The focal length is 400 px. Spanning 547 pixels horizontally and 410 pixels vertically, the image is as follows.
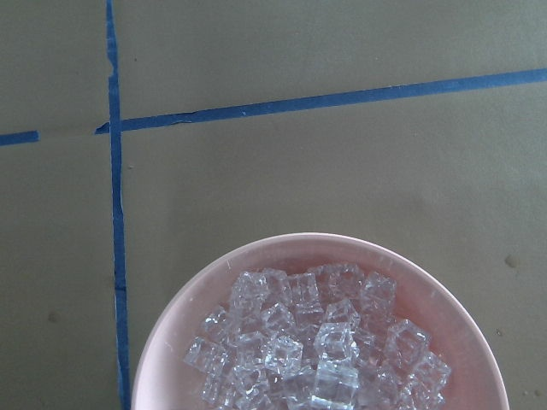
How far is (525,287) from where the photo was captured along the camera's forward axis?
299 mm

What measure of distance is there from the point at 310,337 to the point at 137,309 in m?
0.15

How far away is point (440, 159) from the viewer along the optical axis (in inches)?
12.38

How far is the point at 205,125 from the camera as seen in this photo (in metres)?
0.34

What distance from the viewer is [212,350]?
27.4 cm

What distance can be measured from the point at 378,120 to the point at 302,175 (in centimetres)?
7.6

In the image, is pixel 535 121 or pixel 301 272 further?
pixel 535 121

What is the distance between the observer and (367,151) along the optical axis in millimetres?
321

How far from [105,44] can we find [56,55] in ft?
0.15

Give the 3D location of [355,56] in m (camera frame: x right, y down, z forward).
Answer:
(0.068, -0.122, 0.329)

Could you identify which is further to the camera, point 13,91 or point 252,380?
point 13,91

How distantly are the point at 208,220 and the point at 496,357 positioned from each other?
246 mm

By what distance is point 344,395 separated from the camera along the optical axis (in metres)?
0.25

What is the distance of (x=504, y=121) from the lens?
31.2cm

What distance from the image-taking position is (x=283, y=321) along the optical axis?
0.27 meters

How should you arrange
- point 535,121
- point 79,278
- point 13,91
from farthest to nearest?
point 13,91 > point 79,278 > point 535,121

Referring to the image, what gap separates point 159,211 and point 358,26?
0.23 metres

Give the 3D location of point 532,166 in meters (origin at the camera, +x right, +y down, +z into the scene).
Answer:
(0.201, -0.029, 0.306)

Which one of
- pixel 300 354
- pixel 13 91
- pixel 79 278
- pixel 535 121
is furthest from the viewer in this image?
pixel 13 91

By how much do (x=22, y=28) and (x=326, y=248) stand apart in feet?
1.15

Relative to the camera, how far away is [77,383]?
33.0 cm

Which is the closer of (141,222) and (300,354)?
(300,354)

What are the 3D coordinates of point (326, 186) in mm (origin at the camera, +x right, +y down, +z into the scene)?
(43, -14, 322)
